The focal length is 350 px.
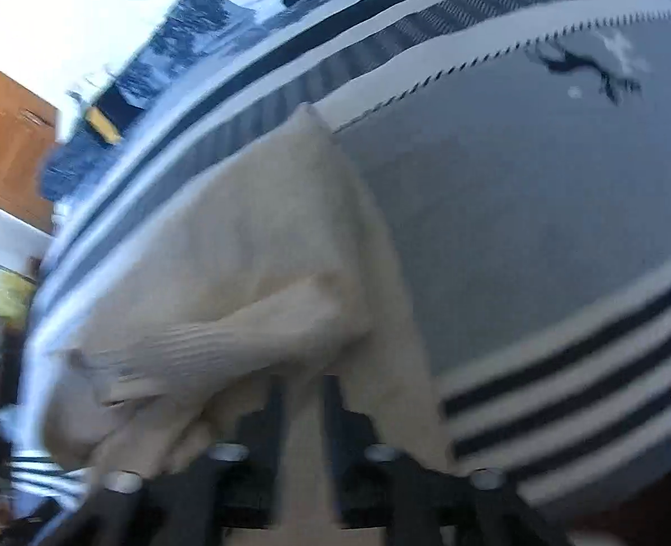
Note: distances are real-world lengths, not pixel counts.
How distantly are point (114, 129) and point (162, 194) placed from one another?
620mm

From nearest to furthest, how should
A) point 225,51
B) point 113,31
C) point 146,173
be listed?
1. point 146,173
2. point 225,51
3. point 113,31

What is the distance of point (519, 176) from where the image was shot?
20.0cm

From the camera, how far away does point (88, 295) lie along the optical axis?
46.2cm

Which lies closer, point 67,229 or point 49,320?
point 49,320

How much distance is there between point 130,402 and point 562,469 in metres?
0.303

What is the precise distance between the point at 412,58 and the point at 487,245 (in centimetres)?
23.3

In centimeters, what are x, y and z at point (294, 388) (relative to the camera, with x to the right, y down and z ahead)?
(-2.4, 6.8, 19.5)

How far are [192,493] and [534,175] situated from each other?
24.2cm

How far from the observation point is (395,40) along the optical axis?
13.18 inches

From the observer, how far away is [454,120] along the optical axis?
0.801ft

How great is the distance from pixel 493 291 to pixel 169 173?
0.467 metres

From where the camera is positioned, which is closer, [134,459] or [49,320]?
[134,459]

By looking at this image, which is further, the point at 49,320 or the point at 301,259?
the point at 49,320

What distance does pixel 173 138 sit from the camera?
529 mm

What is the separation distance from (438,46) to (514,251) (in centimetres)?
24.9

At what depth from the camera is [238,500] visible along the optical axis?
6.5 cm

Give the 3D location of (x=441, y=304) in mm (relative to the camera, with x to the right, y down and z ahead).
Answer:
(61, 18, 193)

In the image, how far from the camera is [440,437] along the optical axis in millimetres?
155

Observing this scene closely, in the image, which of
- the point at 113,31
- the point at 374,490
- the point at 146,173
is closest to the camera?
the point at 374,490

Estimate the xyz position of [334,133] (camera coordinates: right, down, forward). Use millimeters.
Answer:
(1, -131, 306)

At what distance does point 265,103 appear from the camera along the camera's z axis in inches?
15.98

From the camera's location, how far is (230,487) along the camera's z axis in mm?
69
